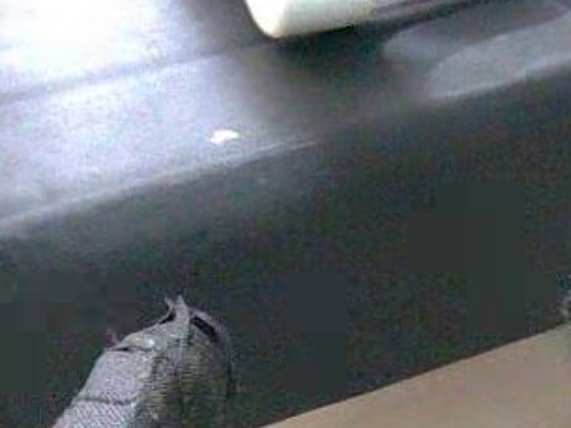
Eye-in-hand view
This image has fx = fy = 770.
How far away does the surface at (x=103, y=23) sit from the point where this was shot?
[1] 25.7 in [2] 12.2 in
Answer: [2]
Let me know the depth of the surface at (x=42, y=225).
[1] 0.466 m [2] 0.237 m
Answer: [2]
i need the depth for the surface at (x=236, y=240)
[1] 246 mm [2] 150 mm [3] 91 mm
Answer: [1]
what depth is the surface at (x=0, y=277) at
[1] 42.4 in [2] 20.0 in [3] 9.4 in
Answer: [3]
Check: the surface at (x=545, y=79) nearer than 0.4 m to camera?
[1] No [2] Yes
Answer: [2]
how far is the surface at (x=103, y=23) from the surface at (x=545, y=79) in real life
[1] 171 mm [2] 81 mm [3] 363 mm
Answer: [1]
